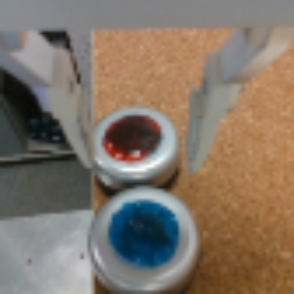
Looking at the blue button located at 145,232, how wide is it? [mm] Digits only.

40

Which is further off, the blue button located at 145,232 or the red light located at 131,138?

red light

